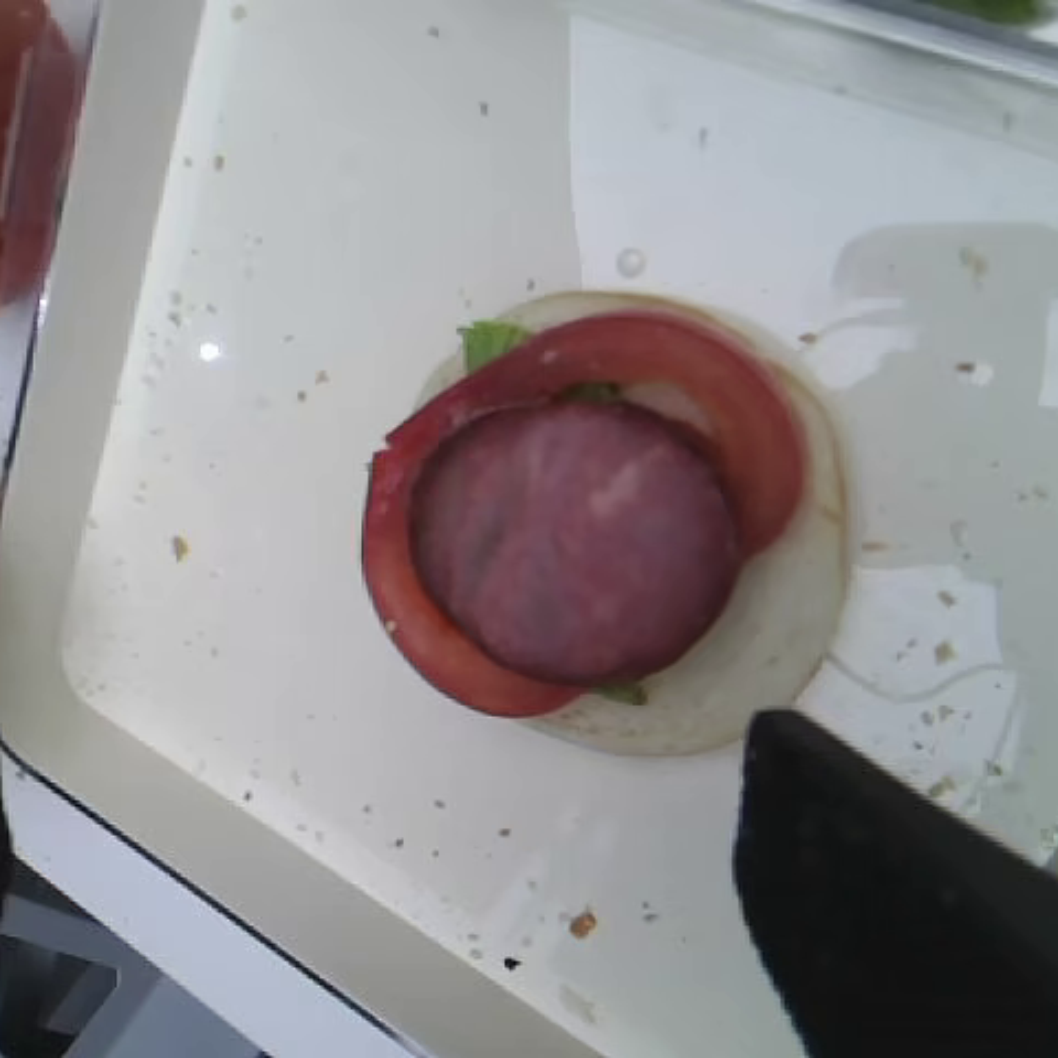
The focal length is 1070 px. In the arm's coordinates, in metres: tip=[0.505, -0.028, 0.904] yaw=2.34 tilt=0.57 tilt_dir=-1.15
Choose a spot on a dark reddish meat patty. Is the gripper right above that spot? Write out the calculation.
Dark reddish meat patty: at (576, 545)
Spot straight below the gripper: (622, 598)
Offset right in the image ≈ -0.009 m
Offset up in the image ≈ 0.008 m
Image right, in the arm's axes = (cos(yaw), sin(yaw)) = (cos(2.34), sin(2.34)) = (-0.696, 0.718)
Image up, in the arm's axes = (-sin(yaw), cos(yaw)) = (-0.718, -0.696)
Move = offset right × image right + offset up × image up = -0.009 × (-0.696, 0.718) + 0.008 × (-0.718, -0.696) = (0.001, -0.012) m
Goal = tip + move = (0.505, -0.028) + (0.001, -0.012) = (0.506, -0.040) m
Distance to move = √(0.001² + (-0.012)²) = 0.012 m
Lined up (within 0.02 m)? 0.012 < 0.02, so yes
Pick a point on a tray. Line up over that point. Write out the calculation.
Tray: at (380, 175)
Spot straight below the gripper: (622, 598)
Offset right in the image ≈ -0.070 m
Offset up in the image ≈ 0.079 m
Image right, in the arm's axes = (cos(yaw), sin(yaw)) = (cos(2.34), sin(2.34)) = (-0.696, 0.718)
Image up, in the arm's axes = (-sin(yaw), cos(yaw)) = (-0.718, -0.696)
Move = offset right × image right + offset up × image up = -0.070 × (-0.696, 0.718) + 0.079 × (-0.718, -0.696) = (-0.008, -0.105) m
Goal = tip + move = (0.505, -0.028) + (-0.008, -0.105) = (0.497, -0.133) m
Distance to move = √((-0.008)² + (-0.105)²) = 0.105 m
Lined up to begin with (within 0.02 m)? 0.105 ≥ 0.02, so no
